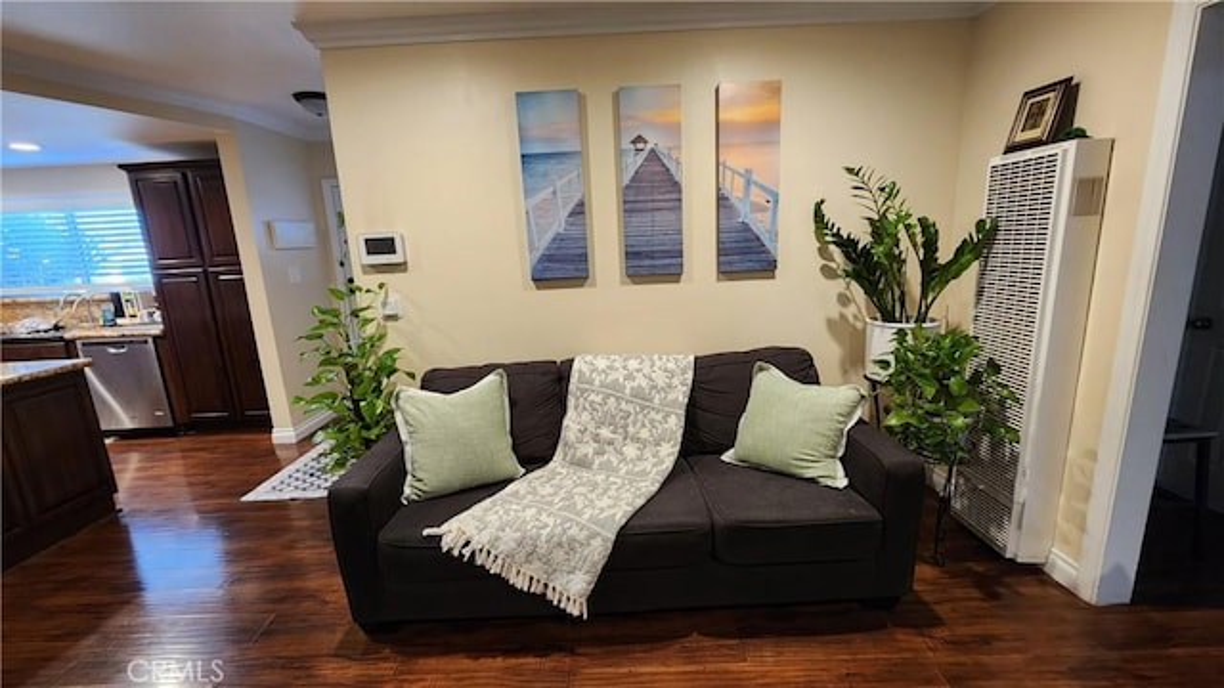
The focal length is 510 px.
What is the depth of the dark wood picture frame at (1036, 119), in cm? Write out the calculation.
Edge pixels: (1073, 76), (1005, 153)
Real span ≈ 40.0 cm
Span in the image = √((1073 - 1005)² + (153 - 76)²) = 103 px
Depth = focal length × real span / span in the image = 510 × 40.0 / 103 = 198.1 cm
